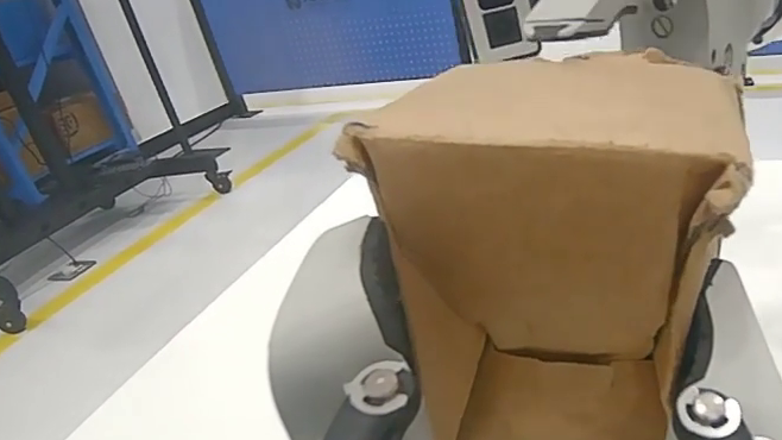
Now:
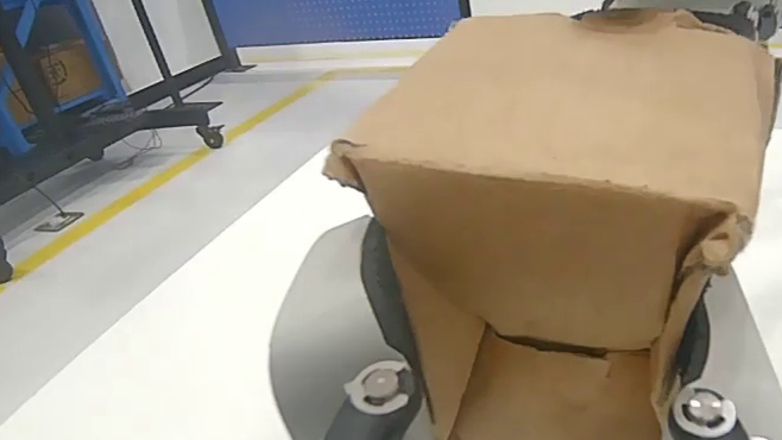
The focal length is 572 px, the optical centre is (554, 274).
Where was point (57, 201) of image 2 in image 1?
[70, 250]
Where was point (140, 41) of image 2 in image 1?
[150, 91]
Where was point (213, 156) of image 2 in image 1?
[222, 201]
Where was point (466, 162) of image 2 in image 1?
moved
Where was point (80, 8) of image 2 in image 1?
[91, 62]
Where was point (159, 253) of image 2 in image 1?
[170, 299]
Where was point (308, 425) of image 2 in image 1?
on the gripper
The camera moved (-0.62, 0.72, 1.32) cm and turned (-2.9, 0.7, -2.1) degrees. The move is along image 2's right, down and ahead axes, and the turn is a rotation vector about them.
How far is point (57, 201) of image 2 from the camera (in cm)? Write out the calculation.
Match in image 1: (70, 250)
Lens distortion: too large to triangulate
Depth by eye ≈ 198.9 cm
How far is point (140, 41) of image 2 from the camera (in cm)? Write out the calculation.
Match in image 1: (150, 91)
Lens distortion: too large to triangulate
Depth by eye ≈ 270.4 cm
